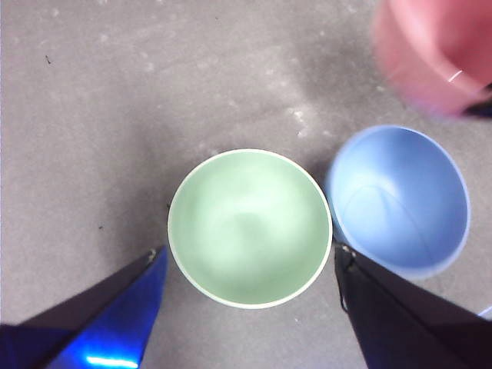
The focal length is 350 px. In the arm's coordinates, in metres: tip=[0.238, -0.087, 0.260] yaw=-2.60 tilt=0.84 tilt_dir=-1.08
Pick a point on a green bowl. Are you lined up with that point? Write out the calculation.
Green bowl: pixel (250, 226)
Where the gripper would land if lowered vertically: (239, 332)
Offset right in the image ≈ 0.011 m
Offset up in the image ≈ 0.108 m
Image right, in the arm's axes = (cos(yaw), sin(yaw)) = (cos(-2.60), sin(-2.60)) = (-0.857, -0.516)
Image up, in the arm's axes = (-sin(yaw), cos(yaw)) = (0.516, -0.857)
Move = offset right * image right + offset up * image up = 0.011 * (-0.857, -0.516) + 0.108 * (0.516, -0.857) = (0.046, -0.098) m
New position = tip + move = (0.238, -0.087) + (0.046, -0.098) = (0.284, -0.185) m
Length of the move = sqrt(0.046^2 + (-0.098)^2) = 0.108 m
Lined up (within 0.02 m)? 0.108 >= 0.02, so no
